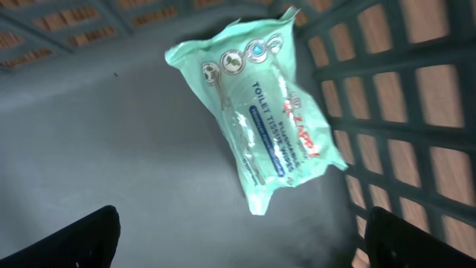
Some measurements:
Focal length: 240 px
**Question:** What about the green packet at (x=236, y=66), within 5 cm of the jaw tips?
**Answer:** No.

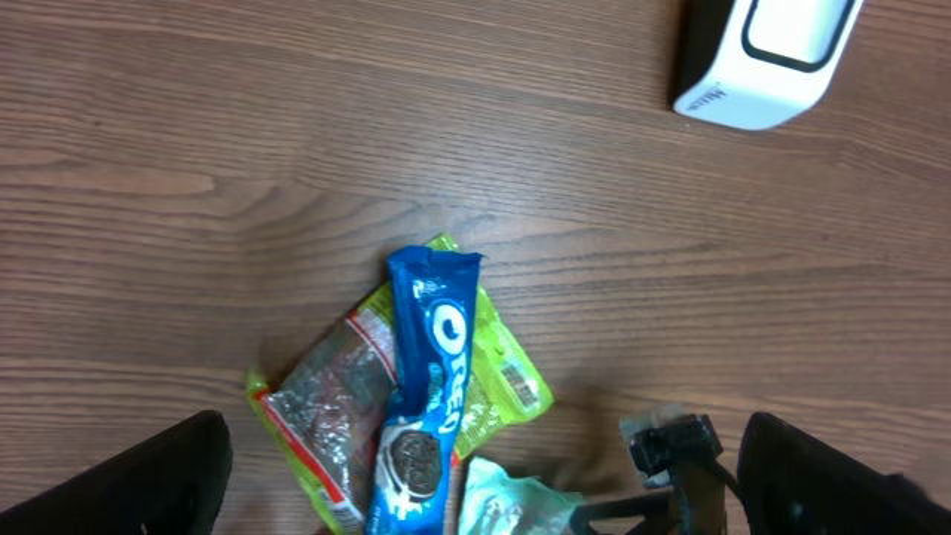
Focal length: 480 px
**Question:** What about the blue wrapper, within 8 cm of the jaw tips?
**Answer:** No.

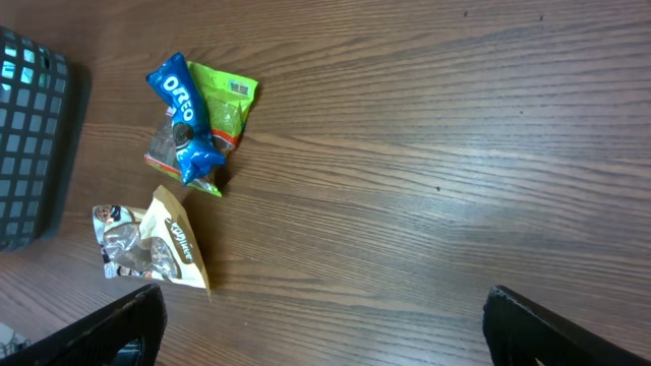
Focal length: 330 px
**Question:** What about the blue wrapper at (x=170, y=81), within 78 cm of the jaw tips?
**Answer:** Yes.

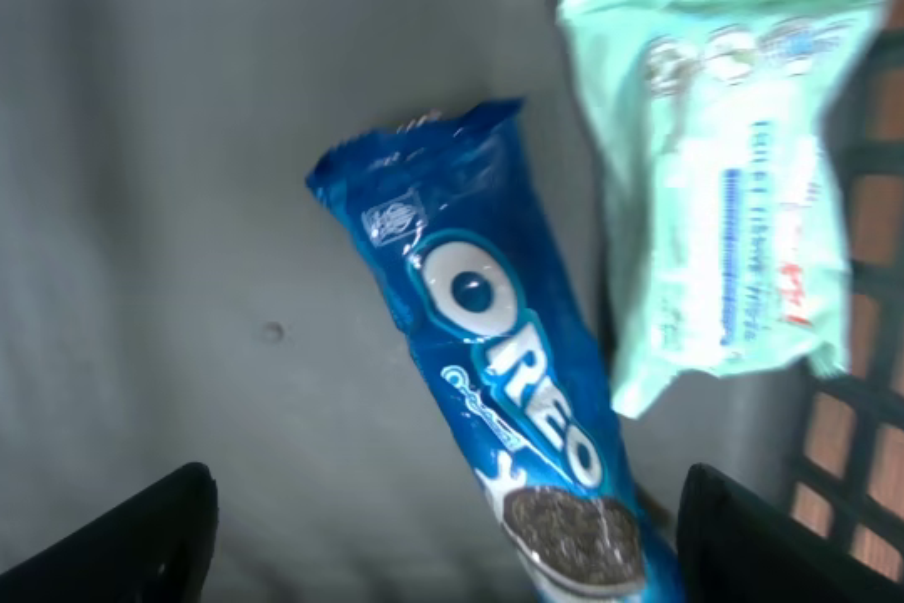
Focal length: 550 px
**Question:** What about the blue wrapper, within 5.3 cm of the jaw tips?
**Answer:** No.

